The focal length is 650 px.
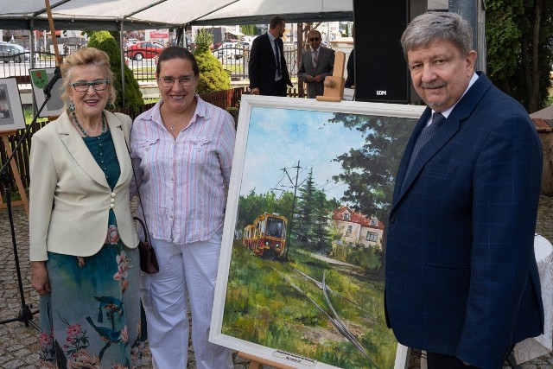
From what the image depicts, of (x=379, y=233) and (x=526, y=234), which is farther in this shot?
(x=379, y=233)

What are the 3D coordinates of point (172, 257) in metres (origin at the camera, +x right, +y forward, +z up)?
(-0.46, 2.86, -0.32)

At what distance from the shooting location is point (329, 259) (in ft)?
8.52

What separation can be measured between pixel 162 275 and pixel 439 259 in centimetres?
155

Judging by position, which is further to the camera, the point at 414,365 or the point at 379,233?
the point at 414,365

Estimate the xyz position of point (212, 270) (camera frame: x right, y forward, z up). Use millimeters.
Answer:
(-285, 2883, -379)

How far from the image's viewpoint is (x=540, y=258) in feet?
9.54

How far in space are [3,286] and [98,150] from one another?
10.0 ft

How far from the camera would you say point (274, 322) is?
271cm

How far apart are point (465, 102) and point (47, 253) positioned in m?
1.82

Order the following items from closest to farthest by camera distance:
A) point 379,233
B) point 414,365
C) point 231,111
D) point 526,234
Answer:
point 526,234, point 379,233, point 414,365, point 231,111

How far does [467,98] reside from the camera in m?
1.64

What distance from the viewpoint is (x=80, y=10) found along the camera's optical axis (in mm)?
9422

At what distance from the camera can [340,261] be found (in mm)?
2568

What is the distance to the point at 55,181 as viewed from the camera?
262 centimetres

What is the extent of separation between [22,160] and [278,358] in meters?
6.83

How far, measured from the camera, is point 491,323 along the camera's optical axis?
5.11ft

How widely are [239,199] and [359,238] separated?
1.84ft

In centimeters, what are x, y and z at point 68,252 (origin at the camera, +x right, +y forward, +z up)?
(-85, 266, -28)

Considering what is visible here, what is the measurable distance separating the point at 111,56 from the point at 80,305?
10.3 meters

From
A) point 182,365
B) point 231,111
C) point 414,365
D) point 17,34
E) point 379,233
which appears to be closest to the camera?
point 379,233

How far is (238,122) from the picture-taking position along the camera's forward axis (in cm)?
284
